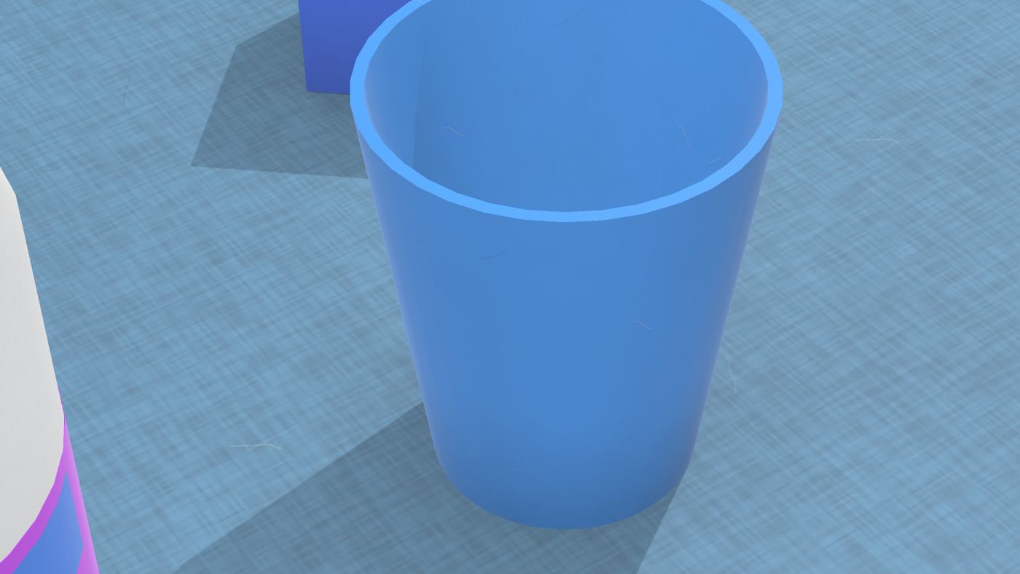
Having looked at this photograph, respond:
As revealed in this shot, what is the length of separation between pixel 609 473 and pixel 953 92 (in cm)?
19.5

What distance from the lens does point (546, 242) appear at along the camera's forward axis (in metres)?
0.41

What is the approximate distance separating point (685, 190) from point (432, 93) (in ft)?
0.27

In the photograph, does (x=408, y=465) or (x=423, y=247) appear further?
(x=408, y=465)

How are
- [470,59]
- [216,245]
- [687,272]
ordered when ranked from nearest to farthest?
[687,272], [470,59], [216,245]

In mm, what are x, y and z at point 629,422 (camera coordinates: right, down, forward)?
(26, 29, 461)

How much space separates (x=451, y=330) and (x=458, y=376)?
0.01 metres

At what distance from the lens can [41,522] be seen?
0.962 ft

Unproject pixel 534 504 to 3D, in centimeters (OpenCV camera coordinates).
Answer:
(0.5, 4.9, 48.1)

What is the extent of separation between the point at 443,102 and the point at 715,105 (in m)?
0.06

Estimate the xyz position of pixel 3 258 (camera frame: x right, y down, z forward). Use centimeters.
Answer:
(-6.5, -0.4, 27.3)

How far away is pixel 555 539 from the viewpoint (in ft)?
1.59

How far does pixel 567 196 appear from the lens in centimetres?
50.6

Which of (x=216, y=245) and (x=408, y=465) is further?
(x=216, y=245)

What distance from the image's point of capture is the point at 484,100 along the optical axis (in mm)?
486

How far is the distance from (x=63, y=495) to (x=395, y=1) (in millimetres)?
305

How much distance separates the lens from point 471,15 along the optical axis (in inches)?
18.61

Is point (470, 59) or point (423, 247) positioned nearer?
point (423, 247)

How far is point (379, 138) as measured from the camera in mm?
428

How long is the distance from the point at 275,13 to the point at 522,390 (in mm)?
230

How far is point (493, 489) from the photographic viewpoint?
483 millimetres

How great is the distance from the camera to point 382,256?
55.9 cm

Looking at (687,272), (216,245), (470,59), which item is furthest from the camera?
(216,245)
